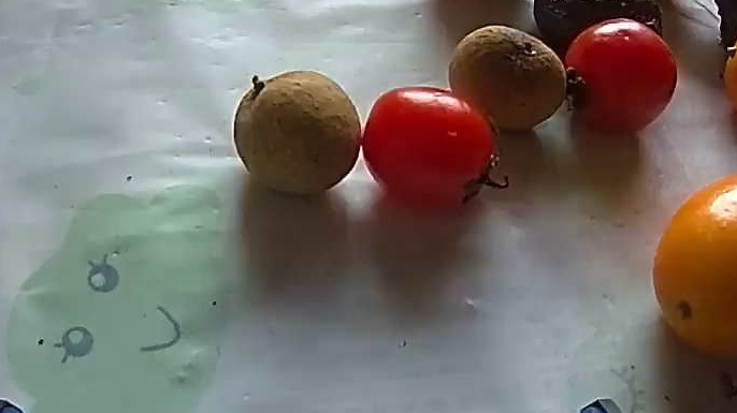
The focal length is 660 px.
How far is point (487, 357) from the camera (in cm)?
12.2
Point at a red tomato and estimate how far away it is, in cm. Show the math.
Pixel: (423, 138)
Opposite edges: (362, 146), (494, 146)
Apparent size = 494 - 362 = 132 px
True size: about 2.7 cm
Depth = focal length * true size / apparent size = 660 * 2.7 / 132 = 13.5 cm
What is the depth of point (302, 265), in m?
0.133
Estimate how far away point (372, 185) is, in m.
0.145
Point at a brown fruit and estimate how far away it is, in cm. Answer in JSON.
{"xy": [502, 71], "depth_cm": 14.2}
